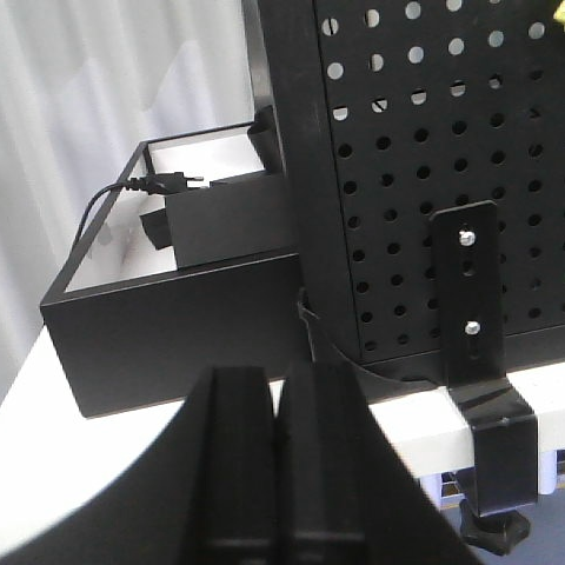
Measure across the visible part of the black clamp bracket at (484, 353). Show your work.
Actual span ~ 14.9 cm
Opposite edges: (466, 206), (504, 513)
Span in pixels = sqrt((504 - 466)**2 + (513 - 206)**2) = 309 px
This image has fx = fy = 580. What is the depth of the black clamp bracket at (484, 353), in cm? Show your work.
Distance = focal length * actual span / span in pixels = 580 * 14.9 / 309 = 28.0 cm
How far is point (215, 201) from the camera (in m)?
0.310
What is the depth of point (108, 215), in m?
0.446
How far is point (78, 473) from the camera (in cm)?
28.6
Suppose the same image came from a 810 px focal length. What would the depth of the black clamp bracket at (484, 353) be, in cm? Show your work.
Distance = focal length * actual span / span in pixels = 810 * 14.9 / 309 = 39.1 cm
